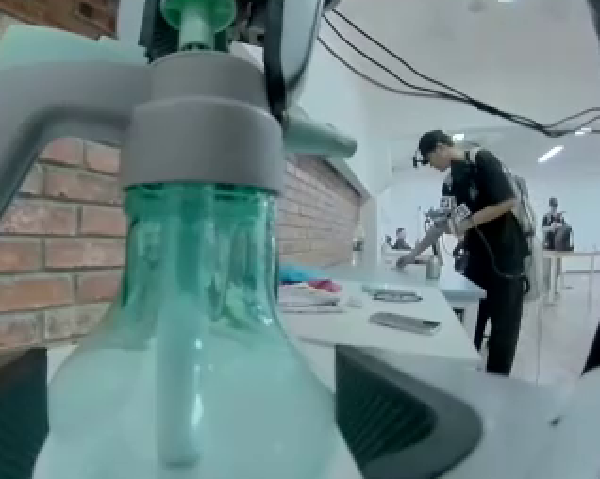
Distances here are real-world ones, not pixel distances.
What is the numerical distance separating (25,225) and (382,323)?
729 mm

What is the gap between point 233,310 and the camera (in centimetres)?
7.8

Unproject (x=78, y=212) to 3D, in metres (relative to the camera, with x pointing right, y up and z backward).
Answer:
(-0.351, 0.040, -0.361)

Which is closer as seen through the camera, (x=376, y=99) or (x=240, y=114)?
(x=240, y=114)

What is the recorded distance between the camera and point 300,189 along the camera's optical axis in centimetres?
140.5

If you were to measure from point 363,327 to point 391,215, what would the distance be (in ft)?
14.745

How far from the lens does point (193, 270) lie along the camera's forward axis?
2.84 inches

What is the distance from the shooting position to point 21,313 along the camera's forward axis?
27.1 centimetres

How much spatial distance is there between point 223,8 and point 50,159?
0.402m

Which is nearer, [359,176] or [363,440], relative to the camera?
[363,440]

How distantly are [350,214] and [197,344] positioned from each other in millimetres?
2642

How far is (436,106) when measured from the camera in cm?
320.9

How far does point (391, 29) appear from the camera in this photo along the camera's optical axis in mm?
2413

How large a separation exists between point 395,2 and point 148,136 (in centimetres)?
293.4

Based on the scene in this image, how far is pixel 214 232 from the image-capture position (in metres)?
0.095

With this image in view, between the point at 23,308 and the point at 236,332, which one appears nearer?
the point at 236,332

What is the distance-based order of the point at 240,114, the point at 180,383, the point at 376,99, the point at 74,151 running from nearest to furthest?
the point at 180,383
the point at 240,114
the point at 74,151
the point at 376,99

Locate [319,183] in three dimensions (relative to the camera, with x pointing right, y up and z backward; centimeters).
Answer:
(12.5, 32.9, -172.6)

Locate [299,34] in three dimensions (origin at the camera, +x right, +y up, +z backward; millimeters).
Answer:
(5, 85, -105)

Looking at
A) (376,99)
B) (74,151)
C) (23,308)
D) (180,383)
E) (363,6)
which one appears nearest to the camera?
(180,383)

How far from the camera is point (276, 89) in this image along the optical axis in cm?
10.6

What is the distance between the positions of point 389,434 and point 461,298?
1454 mm

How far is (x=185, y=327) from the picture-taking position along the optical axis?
7.0 cm
